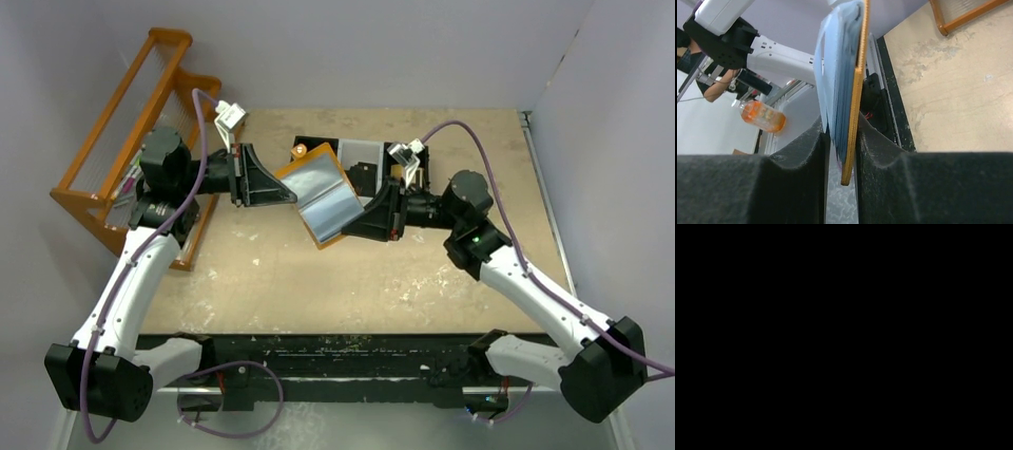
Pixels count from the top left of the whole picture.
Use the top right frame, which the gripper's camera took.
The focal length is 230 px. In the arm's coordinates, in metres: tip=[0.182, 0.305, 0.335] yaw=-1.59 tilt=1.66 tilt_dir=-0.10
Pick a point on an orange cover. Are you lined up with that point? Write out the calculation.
Orange cover: pixel (856, 91)
Where the gripper would land if lowered straight down: (1003, 220)
Error right in the picture ~ 0.039 m, ignoring height (the point only appears left of the landing spot because of the viewpoint)
Error up in the picture ~ -0.028 m, ignoring height (the point only appears above the landing spot because of the viewpoint)
Picture right, in the arm's axes = (cos(yaw), sin(yaw)) = (cos(-1.59), sin(-1.59)) = (-0.019, -1.000)
Picture up, in the arm's axes = (-sin(yaw), cos(yaw)) = (1.000, -0.019)
Move = error right * picture right + error up * picture up = 0.039 * (-0.019, -1.000) + (-0.028) * (1.000, -0.019) = (-0.029, -0.038) m
Goal = tip + move = (0.182, 0.305) + (-0.029, -0.038) = (0.153, 0.267) m
Distance to move = sqrt((-0.029)**2 + (-0.038)**2) = 0.048 m
Lined up (within 0.02 m)? 0.048 >= 0.02, so no
